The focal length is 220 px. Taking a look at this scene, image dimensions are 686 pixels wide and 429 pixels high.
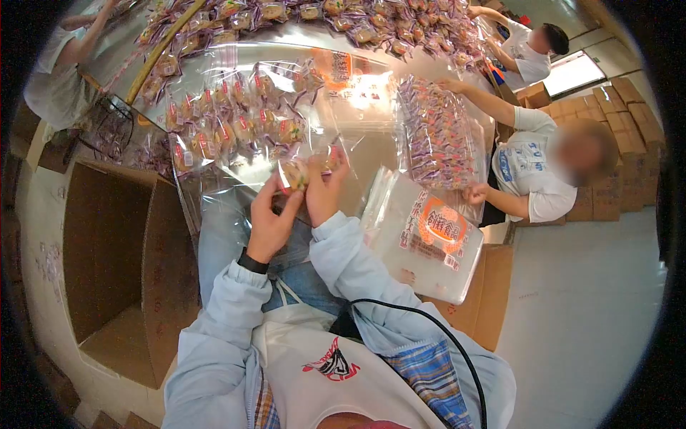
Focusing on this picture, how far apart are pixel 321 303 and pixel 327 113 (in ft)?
1.442

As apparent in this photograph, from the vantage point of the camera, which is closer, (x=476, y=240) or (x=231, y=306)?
(x=231, y=306)

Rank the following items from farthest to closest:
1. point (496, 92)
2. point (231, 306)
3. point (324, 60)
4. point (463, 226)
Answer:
1. point (496, 92)
2. point (463, 226)
3. point (324, 60)
4. point (231, 306)

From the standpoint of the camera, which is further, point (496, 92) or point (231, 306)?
point (496, 92)

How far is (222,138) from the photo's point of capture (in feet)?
1.115

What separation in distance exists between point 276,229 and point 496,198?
2.204ft

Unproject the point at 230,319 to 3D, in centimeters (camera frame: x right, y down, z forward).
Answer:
(-17.1, 17.0, 28.9)

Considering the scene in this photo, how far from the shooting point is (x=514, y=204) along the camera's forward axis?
58.4 cm

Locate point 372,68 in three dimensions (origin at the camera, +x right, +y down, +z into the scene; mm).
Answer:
(96, -405, 517)

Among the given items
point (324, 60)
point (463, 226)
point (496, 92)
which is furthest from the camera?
point (496, 92)

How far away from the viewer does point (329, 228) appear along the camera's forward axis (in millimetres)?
347

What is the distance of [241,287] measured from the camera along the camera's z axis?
296 mm

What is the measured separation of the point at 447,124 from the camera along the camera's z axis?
0.536m

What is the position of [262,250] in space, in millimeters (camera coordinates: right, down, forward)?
(-119, 60, 330)

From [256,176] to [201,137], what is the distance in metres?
0.143

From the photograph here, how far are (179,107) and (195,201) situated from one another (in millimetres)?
186

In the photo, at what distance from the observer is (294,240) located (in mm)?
525

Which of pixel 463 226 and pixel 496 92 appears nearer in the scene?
pixel 463 226

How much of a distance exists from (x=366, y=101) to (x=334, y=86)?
0.292 feet

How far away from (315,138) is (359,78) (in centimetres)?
23.0

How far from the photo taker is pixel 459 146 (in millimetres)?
543

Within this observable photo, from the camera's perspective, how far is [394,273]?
1.612ft

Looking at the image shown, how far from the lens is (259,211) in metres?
0.333
